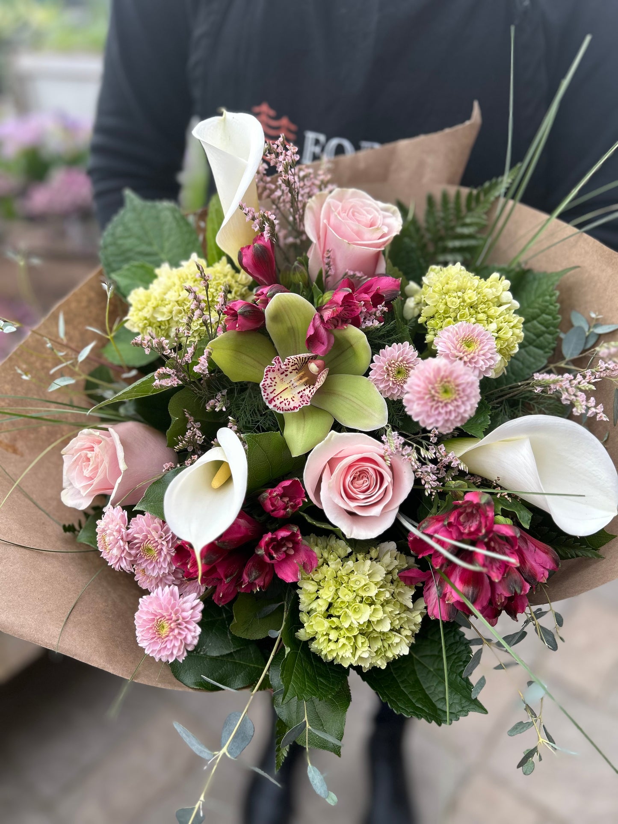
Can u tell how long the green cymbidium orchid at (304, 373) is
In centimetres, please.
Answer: 10.0 cm
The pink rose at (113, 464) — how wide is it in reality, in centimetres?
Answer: 4.7 cm
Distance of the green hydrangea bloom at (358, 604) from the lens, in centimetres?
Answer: 44.3 cm
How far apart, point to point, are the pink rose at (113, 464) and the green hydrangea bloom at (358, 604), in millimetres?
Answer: 159 mm
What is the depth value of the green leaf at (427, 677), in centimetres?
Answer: 47.2 cm
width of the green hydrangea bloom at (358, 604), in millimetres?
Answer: 74 mm
